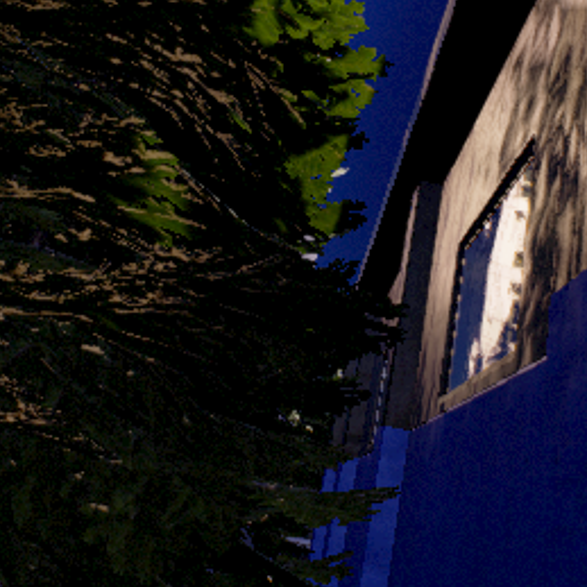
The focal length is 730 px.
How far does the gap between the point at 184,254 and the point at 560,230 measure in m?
2.57

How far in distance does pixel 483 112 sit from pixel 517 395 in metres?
6.09

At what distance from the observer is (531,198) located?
7.69m

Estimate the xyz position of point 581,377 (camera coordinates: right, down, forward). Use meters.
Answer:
(1.60, 0.43, 4.08)

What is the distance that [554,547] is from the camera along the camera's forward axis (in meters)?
4.11

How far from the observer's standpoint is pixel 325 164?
29.7ft

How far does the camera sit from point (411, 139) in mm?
13240

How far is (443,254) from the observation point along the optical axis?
13239 millimetres

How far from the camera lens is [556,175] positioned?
22.6 ft

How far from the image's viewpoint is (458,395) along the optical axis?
974 cm

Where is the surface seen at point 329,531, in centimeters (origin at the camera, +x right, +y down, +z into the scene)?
(114, 688, 2276)

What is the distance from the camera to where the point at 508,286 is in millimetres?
8561

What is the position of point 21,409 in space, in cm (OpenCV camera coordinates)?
(-124, 50, 343)

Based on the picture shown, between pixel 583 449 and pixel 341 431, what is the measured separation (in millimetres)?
29904

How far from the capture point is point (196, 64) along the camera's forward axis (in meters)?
5.57

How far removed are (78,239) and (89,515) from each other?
334 centimetres
